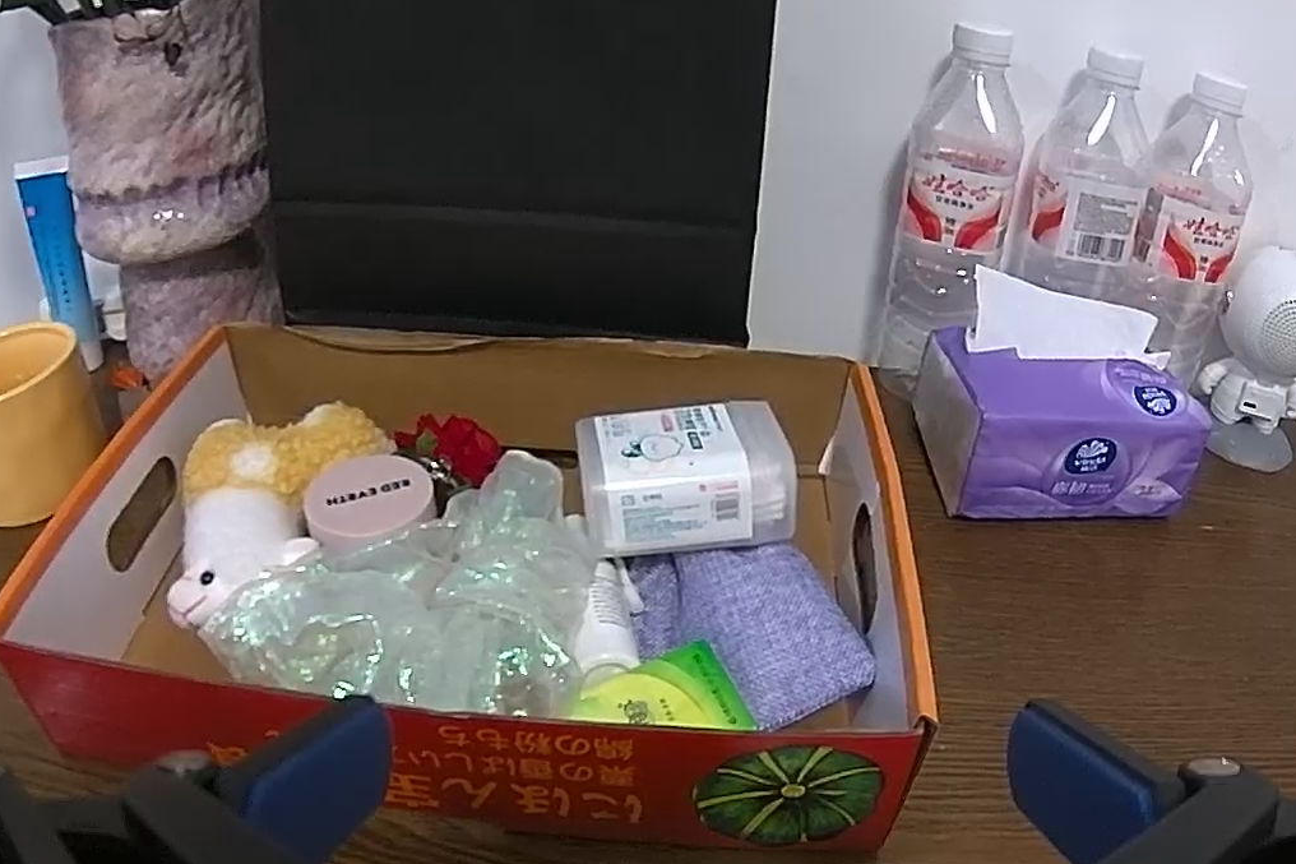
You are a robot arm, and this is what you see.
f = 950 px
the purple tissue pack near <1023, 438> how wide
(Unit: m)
0.08 m.

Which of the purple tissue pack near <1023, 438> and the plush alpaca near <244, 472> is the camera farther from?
The purple tissue pack.

